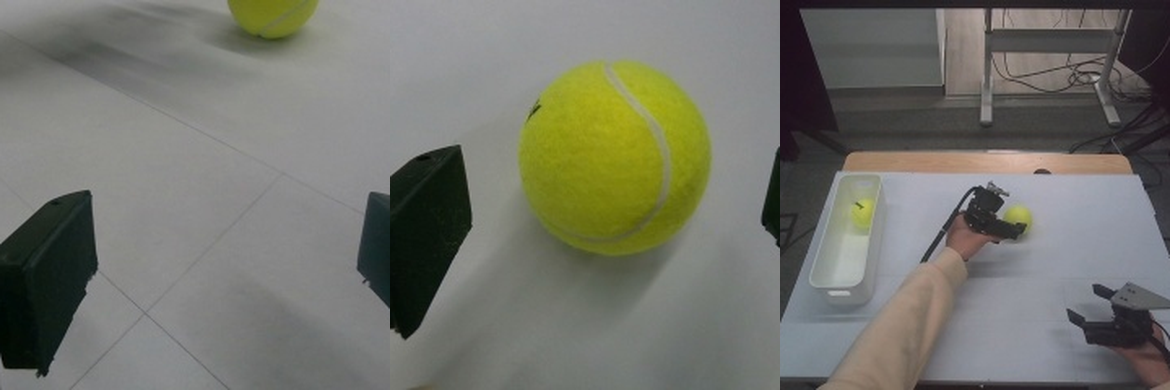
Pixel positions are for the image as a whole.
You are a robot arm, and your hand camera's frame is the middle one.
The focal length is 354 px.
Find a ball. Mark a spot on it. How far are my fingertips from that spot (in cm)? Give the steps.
Where the fingertips would meet: pixel (610, 179), depth ≈ 10.8 cm
Ball: pixel (615, 160), depth ≈ 9.4 cm
Forward = object depth - fingertip depth = 9.4 - 10.8 = -1.4 cm
Right of the fingertips ≈ 0.1 cm
Down from the fingertips ≈ -0.5 cm
Total distance = √(forward² + right² + down²) = √((-1.4)² + 0.1² + (-0.5)²) = 1.5 cm
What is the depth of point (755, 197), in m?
0.169
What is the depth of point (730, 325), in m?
0.141
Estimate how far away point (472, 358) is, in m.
0.121
